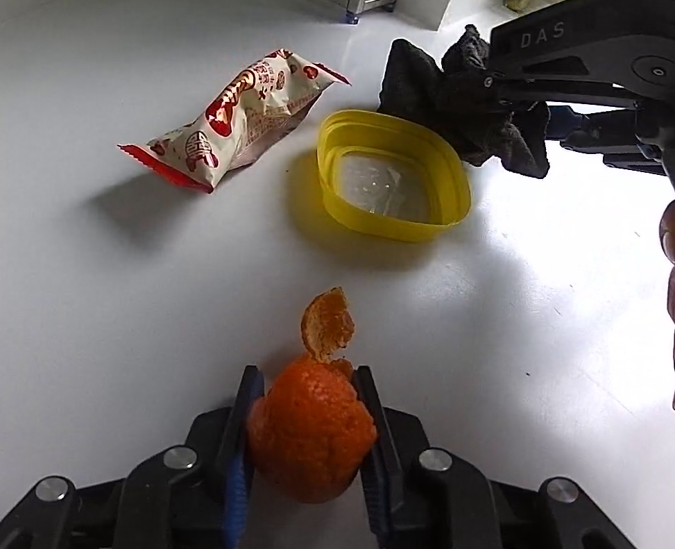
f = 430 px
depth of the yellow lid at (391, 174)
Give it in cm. 20.7 centimeters
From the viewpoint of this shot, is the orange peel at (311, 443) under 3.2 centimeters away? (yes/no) No
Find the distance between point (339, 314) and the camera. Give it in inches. 5.2 inches
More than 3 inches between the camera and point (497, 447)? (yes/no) Yes
